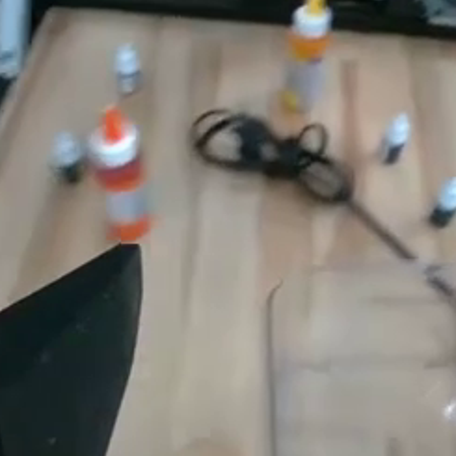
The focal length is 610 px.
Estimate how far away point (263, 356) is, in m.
0.400
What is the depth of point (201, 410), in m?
0.375
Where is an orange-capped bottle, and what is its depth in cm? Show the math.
Pixel: (114, 138)
Opposite edges: (97, 177), (141, 171)
Span in the image = √((141 − 97)² + (177 − 171)²) = 44 px
Real span ≈ 2.9 cm
Depth = focal length × real span / span in the image = 610 × 2.9 / 44 = 40.2 cm
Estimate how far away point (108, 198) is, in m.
0.417
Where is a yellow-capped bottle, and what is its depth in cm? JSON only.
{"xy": [313, 15], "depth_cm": 48.9}
